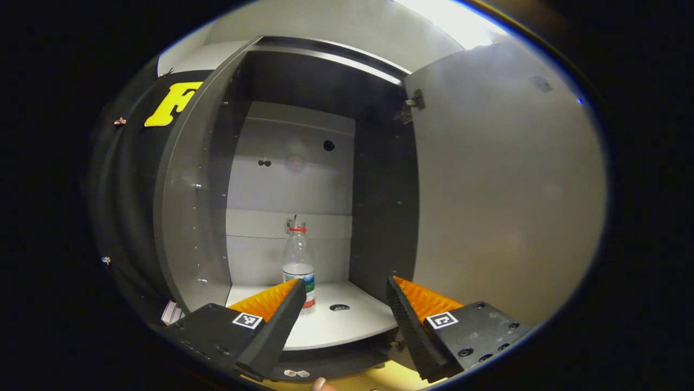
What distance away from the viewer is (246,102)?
0.350 meters

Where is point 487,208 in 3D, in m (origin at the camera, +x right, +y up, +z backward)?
(0.173, -0.015, -0.160)

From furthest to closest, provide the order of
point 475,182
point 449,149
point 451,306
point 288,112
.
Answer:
1. point 288,112
2. point 449,149
3. point 475,182
4. point 451,306

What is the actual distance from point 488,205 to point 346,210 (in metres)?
0.406

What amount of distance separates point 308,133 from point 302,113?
88 millimetres

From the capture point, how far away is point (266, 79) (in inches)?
11.44

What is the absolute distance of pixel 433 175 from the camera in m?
0.247

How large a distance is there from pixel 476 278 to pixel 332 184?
0.448 m

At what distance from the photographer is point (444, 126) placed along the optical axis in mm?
220

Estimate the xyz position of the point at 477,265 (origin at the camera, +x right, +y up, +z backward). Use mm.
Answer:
(169, -98, -158)

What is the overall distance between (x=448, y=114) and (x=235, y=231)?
0.540 meters

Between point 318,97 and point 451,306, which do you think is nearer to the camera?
point 451,306

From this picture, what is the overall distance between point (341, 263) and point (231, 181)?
417 millimetres

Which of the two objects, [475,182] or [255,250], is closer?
[475,182]

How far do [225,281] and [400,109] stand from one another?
1.989ft

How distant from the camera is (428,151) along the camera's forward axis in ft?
0.841

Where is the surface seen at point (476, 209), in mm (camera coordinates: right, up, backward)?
(166, -17, -174)

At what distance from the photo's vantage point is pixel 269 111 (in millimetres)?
444

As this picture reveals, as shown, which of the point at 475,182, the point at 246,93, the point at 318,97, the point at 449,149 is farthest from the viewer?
the point at 318,97

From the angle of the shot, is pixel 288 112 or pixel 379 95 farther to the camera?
pixel 288 112

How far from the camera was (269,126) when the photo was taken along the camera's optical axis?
1.459 ft

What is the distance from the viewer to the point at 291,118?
472mm

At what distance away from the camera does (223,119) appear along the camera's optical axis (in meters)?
0.228
